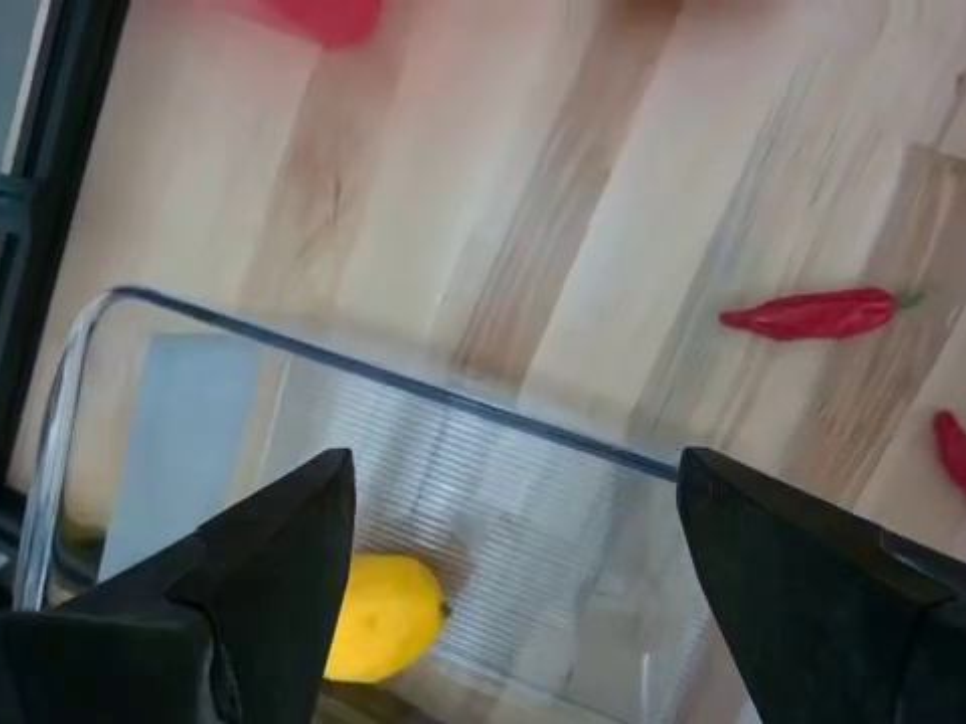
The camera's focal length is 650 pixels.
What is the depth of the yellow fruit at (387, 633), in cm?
24.0
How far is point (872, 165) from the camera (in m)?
0.226
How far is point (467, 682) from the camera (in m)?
0.283
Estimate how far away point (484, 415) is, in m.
0.267
